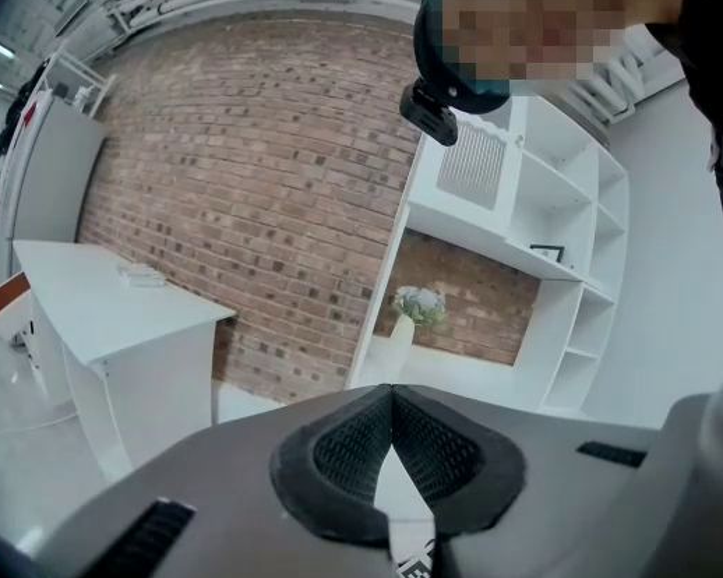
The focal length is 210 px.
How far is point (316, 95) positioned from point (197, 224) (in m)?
0.796

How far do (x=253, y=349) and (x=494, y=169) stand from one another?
3.684 ft

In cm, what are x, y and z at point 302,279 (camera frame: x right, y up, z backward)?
(-23.9, 3.6, -84.3)

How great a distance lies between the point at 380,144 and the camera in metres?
0.778

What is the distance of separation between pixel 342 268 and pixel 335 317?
20.0 cm

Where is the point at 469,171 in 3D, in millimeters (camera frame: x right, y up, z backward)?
(292, 327, -482)

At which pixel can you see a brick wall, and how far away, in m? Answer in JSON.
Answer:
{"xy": [249, 176], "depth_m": 0.804}

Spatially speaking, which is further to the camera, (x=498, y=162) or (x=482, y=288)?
(x=482, y=288)

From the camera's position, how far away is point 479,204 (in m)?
0.487

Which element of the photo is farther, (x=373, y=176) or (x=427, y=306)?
(x=373, y=176)

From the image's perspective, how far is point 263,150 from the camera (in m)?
0.790

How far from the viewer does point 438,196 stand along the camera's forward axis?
0.487m

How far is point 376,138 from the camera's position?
776 mm

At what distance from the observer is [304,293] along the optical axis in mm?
848

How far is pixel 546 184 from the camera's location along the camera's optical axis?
561 millimetres

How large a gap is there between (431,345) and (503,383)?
37.0 cm

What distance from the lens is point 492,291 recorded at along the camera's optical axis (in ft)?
2.718

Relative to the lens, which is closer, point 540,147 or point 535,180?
point 535,180
